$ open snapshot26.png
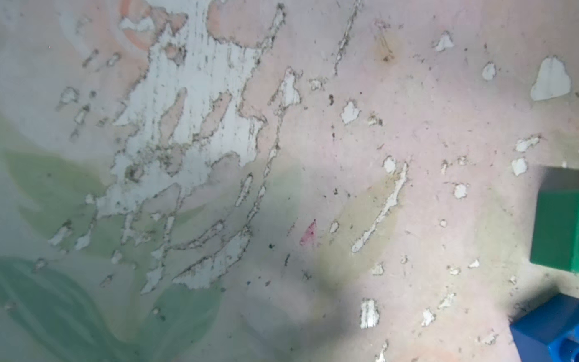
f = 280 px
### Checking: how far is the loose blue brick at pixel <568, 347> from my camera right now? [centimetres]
roughly 9.4 cm

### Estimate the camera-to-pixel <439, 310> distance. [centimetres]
roughly 11.2 cm

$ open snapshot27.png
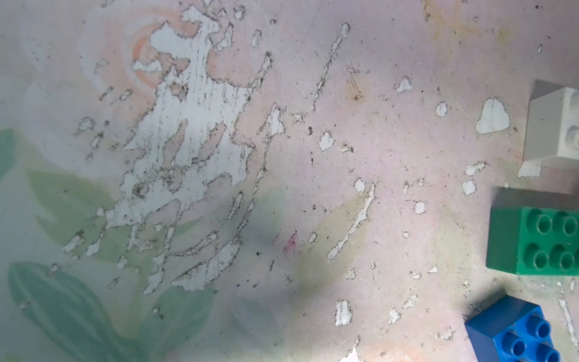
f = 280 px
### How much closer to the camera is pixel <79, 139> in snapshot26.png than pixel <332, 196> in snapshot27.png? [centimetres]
2.6 cm

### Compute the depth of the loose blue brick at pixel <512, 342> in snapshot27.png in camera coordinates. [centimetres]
roughly 11.4 cm

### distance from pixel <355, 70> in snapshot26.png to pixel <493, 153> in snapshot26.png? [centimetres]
roughly 6.8 cm

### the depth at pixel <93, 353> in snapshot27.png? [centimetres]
roughly 11.6 cm

